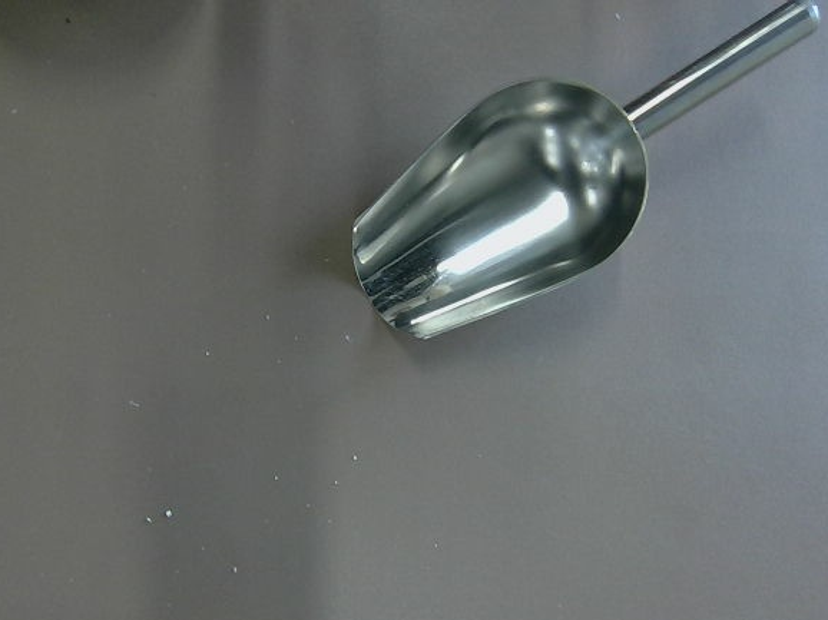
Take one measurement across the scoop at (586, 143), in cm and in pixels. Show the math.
True span ≈ 7.9 cm
Edge pixels: (554, 80), (631, 229)
Span in pixels = √((631 - 554)² + (229 - 80)²) = 168 px
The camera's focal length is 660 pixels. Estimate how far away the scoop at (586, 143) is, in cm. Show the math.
Distance = focal length × true span / span in pixels = 660 × 7.9 / 168 = 31.0 cm
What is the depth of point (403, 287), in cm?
33.3
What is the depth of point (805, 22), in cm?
29.0
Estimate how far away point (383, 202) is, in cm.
32.9
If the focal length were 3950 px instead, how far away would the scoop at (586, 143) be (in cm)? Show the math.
Distance = focal length × true span / span in pixels = 3950 × 7.9 / 168 = 185.7 cm
